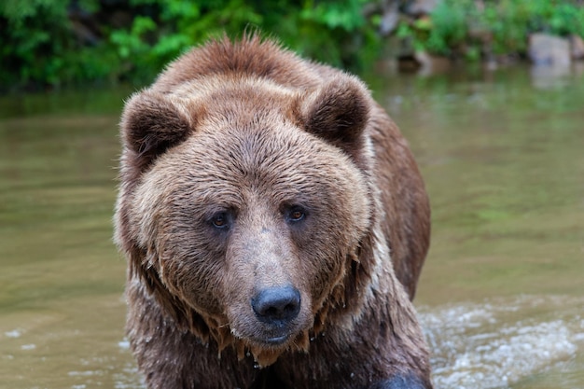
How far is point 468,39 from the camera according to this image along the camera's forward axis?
86.1ft

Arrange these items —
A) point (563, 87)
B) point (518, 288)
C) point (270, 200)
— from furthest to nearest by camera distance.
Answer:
point (563, 87) > point (518, 288) > point (270, 200)

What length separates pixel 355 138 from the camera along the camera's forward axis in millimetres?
4336

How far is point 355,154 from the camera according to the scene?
14.3ft

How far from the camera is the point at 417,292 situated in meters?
6.91

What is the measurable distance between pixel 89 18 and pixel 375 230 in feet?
69.4

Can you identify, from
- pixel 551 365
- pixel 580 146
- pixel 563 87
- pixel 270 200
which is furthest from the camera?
pixel 563 87

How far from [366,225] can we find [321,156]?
0.37m

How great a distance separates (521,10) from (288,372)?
2284cm

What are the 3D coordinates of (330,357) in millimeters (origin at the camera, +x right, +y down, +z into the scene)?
(178, 752, 4457)

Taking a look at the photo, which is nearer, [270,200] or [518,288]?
[270,200]

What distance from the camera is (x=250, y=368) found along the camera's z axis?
4508mm

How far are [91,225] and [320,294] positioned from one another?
500 cm

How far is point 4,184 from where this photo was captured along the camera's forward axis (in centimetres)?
1062

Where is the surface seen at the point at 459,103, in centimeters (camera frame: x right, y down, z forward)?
(283, -154, 1634)

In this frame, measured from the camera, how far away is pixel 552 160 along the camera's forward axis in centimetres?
1060

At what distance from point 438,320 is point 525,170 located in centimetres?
445

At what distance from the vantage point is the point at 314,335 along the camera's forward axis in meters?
4.40

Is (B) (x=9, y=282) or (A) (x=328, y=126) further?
(B) (x=9, y=282)

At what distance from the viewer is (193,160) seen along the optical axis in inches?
161

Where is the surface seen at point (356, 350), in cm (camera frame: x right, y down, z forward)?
(30, 72, 447)

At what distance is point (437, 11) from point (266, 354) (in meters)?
22.4

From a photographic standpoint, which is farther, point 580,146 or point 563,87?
point 563,87
